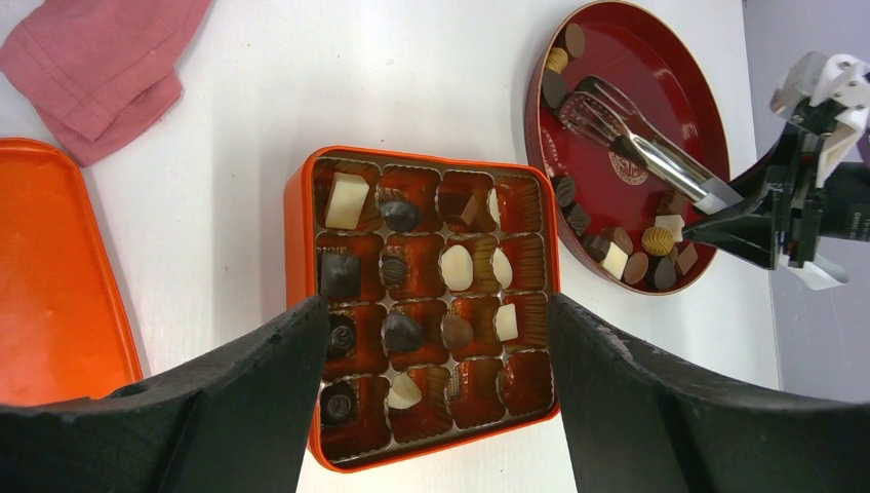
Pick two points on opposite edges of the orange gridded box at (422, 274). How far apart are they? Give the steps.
True span ≈ 18.3 cm
Opposite edges: (418, 155), (429, 452)
Span in pixels = √((429 - 418)² + (452 - 155)²) = 297 px
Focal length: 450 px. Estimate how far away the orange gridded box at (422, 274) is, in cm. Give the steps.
Depth = focal length · true span / span in pixels = 450 · 18.3 / 297 = 27.7 cm
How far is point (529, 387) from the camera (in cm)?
31.7
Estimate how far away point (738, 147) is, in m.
0.587
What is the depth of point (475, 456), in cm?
34.4
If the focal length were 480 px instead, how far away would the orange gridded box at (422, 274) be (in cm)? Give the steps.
Depth = focal length · true span / span in pixels = 480 · 18.3 / 297 = 29.6 cm
